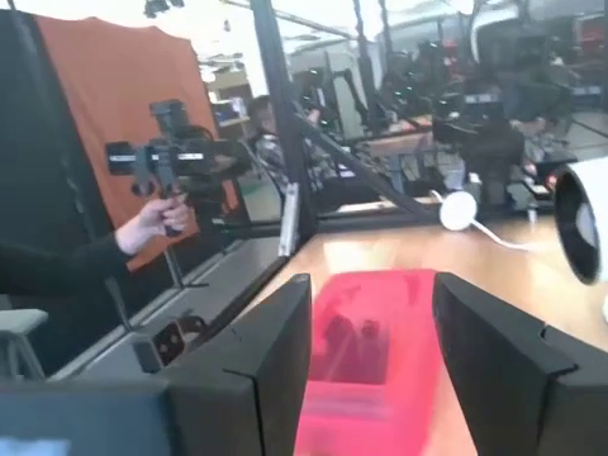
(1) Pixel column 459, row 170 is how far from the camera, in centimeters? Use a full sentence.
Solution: Along the camera's viewing axis, pixel column 459, row 170 is 69.2 cm out.
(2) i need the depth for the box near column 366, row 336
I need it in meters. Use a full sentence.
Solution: In camera coordinates, the box near column 366, row 336 has a depth of 0.424 m.
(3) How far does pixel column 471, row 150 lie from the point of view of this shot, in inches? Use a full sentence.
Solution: The estimated depth of pixel column 471, row 150 from the camera is 26.1 in.
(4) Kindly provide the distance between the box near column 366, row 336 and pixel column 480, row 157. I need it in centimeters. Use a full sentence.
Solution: The distance separating the box near column 366, row 336 and pixel column 480, row 157 is roughly 40.6 cm.
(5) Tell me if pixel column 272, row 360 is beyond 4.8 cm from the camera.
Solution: Yep
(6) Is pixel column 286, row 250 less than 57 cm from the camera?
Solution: Nope
